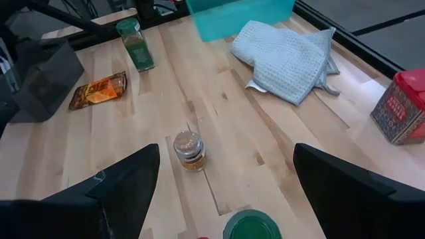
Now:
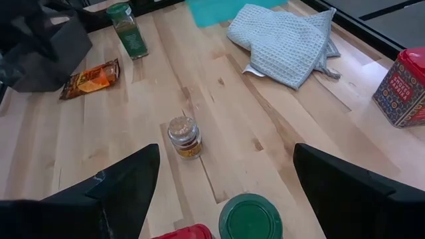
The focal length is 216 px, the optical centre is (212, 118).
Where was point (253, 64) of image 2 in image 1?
[256, 80]
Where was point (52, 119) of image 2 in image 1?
[61, 129]
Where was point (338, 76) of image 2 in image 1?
[337, 93]
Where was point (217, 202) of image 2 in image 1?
[219, 214]
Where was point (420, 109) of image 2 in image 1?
[415, 129]
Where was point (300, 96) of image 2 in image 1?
[301, 112]
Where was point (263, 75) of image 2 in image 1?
[265, 91]
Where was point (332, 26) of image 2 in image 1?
[332, 44]
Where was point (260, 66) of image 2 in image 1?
[263, 82]
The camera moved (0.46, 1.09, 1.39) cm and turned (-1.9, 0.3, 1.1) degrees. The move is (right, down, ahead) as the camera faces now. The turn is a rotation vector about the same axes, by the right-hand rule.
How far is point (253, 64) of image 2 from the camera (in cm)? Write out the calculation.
Match in image 1: (256, 80)
Lens distortion: small
Without the rotation = (256, 80) rotated by (1.9, -0.3, -1.1) degrees = (254, 72)
Disparity in y = 72 - 64 = 8 px, too small to triangulate
Depth by eye ≈ 38.7 cm
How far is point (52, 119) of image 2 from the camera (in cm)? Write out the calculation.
Match in image 1: (61, 129)
Lens distortion: small
Without the rotation = (61, 129) rotated by (1.9, -0.3, -1.1) degrees = (60, 125)
Disparity in x = 60 - 52 = 8 px, too small to triangulate
Depth by eye ≈ 40.9 cm
